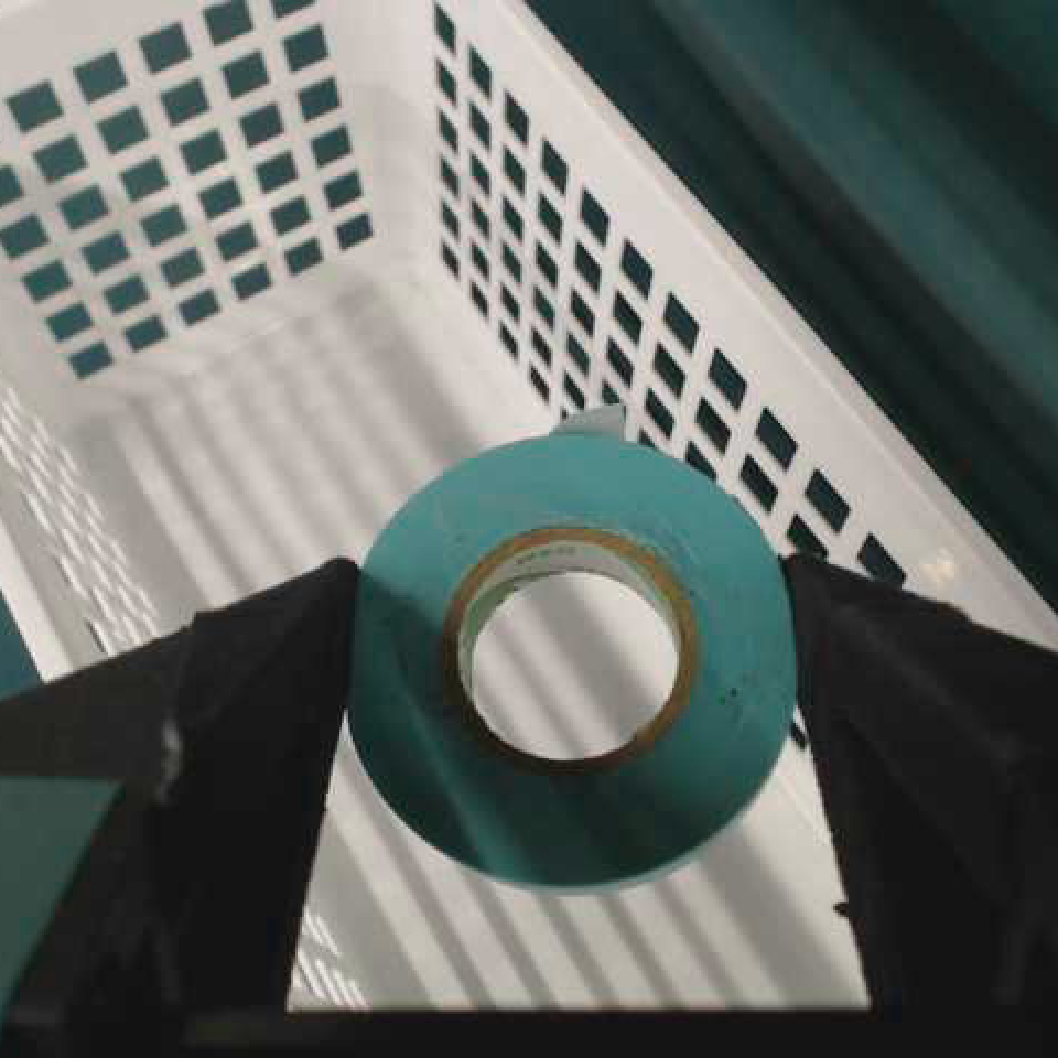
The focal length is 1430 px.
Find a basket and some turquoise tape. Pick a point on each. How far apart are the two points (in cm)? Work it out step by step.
Basket: pixel (212, 274), depth ≈ 37.3 cm
Turquoise tape: pixel (560, 827), depth ≈ 14.1 cm
Gap in the image plane ≈ 13.2 cm
Depth gap = 37.3 − 14.1 = 23.2 cm
Straight-line distance = √(gap in the image plane² + depth gap²) = √(13.2² + 23.2²) = 26.7 cm
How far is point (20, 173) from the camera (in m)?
0.318
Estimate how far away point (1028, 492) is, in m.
0.365
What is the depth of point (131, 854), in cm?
8.7
